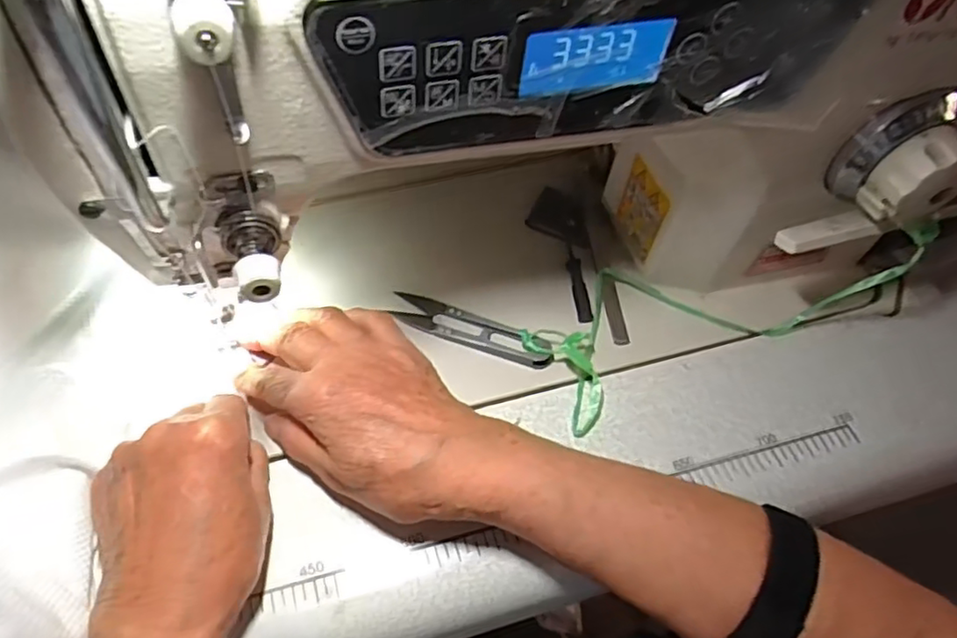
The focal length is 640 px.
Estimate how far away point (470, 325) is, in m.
0.372
